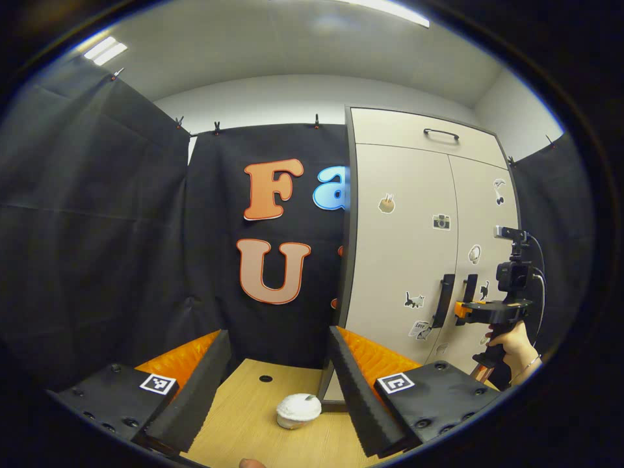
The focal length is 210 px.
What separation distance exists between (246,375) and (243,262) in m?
0.650

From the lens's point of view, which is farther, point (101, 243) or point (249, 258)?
point (249, 258)

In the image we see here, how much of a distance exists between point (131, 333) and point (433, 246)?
1.109 meters

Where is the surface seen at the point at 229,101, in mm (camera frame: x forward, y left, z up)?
(1530, 725, 1489)

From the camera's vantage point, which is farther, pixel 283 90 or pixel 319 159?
pixel 283 90

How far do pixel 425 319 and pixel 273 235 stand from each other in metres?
0.742

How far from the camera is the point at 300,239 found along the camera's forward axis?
3.078 feet

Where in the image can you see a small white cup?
(298,409)

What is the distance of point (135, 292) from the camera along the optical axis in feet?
1.952

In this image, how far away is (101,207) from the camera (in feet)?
1.419

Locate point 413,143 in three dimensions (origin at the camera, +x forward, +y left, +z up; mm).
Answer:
(460, -283, 268)

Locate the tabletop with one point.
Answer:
[245,422]

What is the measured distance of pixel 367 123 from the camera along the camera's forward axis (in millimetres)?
489

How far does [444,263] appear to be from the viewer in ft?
1.401

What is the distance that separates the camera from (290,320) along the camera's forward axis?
912 mm

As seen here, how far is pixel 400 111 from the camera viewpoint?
46.9 cm

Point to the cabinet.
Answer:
[414, 260]

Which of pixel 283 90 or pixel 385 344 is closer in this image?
pixel 385 344

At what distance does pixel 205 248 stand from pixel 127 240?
1.449 ft

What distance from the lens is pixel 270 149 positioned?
1.012 metres
